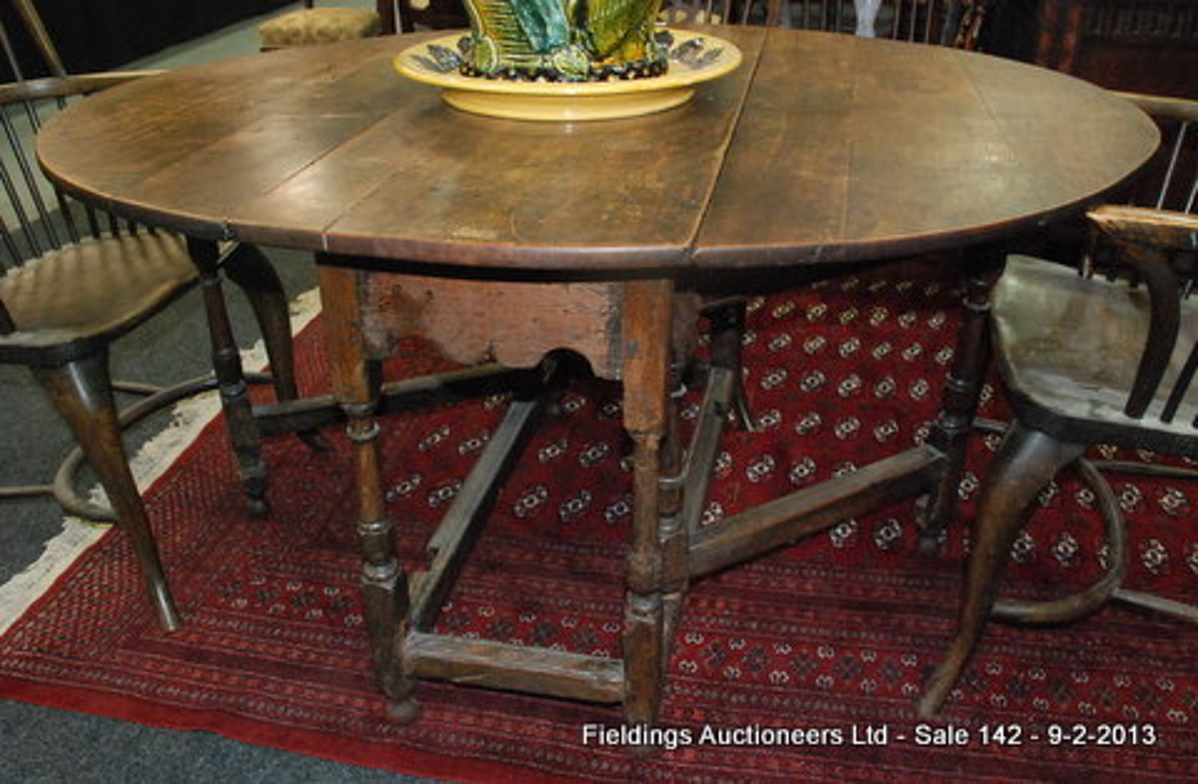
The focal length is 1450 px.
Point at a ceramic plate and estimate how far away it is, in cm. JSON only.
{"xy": [572, 91], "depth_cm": 185.9}
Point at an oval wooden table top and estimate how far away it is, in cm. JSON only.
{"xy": [615, 178], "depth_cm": 171.9}
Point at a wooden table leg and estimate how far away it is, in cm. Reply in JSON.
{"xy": [373, 490], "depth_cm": 196.1}
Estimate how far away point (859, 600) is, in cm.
236.2
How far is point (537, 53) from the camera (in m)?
1.89
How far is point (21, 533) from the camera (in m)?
2.54
